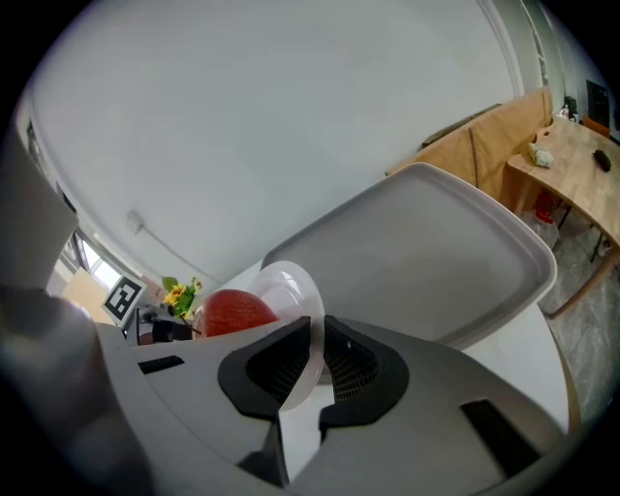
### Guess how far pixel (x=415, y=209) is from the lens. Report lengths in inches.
7.4

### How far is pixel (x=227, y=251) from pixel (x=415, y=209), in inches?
25.6

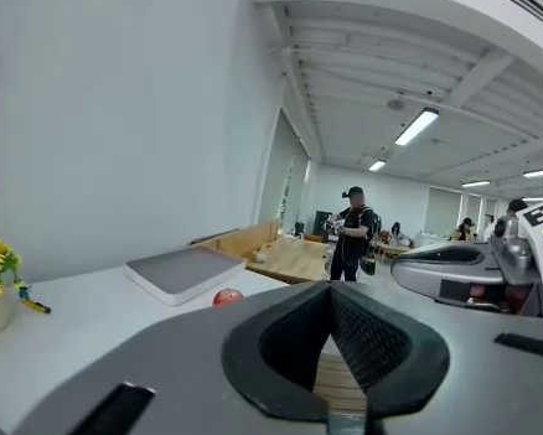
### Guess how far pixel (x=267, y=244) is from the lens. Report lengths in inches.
94.1

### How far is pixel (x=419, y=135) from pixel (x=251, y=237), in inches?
129.6

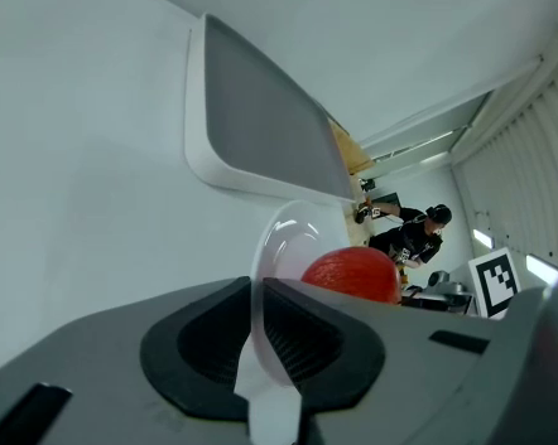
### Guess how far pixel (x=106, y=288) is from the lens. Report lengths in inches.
3.3

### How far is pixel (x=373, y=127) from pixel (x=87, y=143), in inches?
58.7

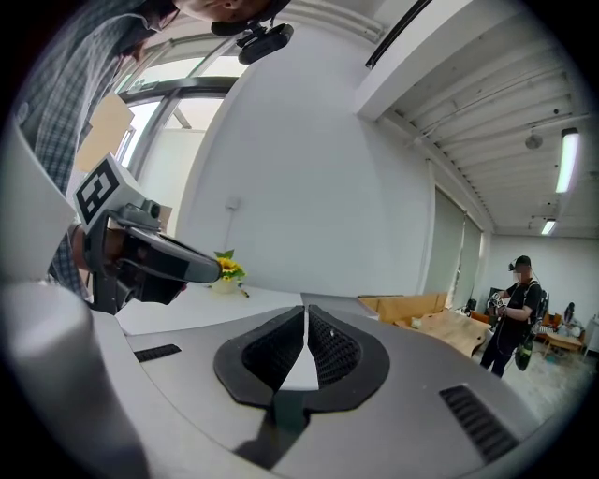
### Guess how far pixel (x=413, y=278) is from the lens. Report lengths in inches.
52.1

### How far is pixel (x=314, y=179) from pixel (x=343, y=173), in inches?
10.5

